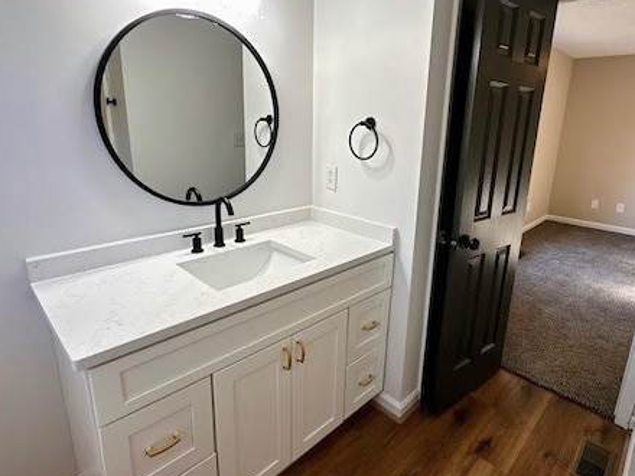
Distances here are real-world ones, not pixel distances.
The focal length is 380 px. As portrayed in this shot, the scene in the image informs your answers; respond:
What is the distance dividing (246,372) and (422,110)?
1.16m

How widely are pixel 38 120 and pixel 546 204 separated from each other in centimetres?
602

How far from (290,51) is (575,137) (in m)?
5.08

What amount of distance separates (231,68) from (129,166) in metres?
0.58

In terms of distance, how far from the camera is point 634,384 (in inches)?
67.0

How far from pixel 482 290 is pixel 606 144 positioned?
14.9 ft

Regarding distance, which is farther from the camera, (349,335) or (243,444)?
(349,335)

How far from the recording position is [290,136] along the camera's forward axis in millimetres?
1841

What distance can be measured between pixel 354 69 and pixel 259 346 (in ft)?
4.05

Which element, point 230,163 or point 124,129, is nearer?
point 124,129

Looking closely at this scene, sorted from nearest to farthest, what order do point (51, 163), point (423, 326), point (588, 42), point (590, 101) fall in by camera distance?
point (51, 163), point (423, 326), point (588, 42), point (590, 101)

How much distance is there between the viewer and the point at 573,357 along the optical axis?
2.29 meters

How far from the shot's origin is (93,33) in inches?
48.6

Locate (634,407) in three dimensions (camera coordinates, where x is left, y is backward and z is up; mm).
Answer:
(-1487, -1722, -789)

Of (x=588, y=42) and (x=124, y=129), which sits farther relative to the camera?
(x=588, y=42)

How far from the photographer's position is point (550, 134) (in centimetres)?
488

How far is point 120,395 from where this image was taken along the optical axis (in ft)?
3.27

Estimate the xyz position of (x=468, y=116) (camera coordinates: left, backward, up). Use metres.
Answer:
(-0.60, -1.43, 0.49)

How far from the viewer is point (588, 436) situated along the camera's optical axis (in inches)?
68.8

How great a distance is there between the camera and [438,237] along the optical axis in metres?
1.70

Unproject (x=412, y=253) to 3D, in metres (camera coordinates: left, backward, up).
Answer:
(-0.42, -1.62, -0.06)

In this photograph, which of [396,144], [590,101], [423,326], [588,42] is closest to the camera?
[396,144]

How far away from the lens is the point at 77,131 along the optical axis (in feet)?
4.16
